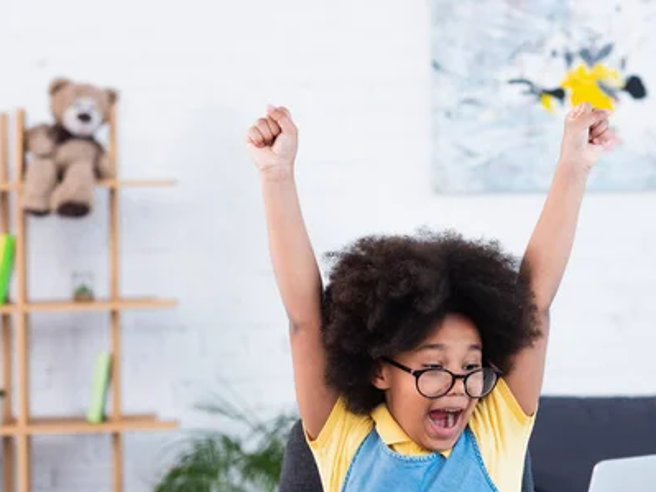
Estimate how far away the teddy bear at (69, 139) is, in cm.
526.9
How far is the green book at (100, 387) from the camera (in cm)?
527.7
